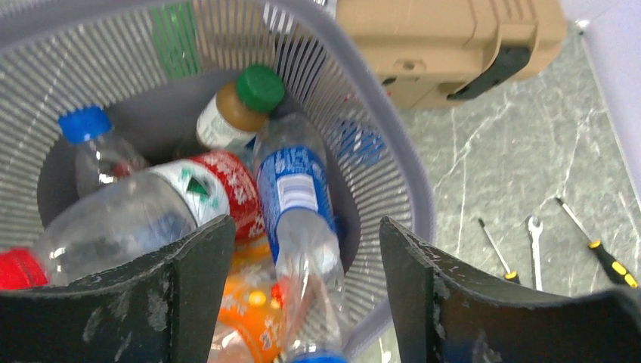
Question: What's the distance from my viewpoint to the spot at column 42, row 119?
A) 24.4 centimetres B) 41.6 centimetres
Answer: B) 41.6 centimetres

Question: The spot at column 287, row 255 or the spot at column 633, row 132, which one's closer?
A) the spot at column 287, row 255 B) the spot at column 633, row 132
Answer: A) the spot at column 287, row 255

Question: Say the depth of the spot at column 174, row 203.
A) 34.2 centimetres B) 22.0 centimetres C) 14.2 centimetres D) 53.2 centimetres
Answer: B) 22.0 centimetres

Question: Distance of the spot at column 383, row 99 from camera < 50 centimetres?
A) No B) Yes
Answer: B) Yes

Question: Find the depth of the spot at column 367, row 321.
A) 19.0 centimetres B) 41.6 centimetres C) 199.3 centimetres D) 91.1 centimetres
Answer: A) 19.0 centimetres

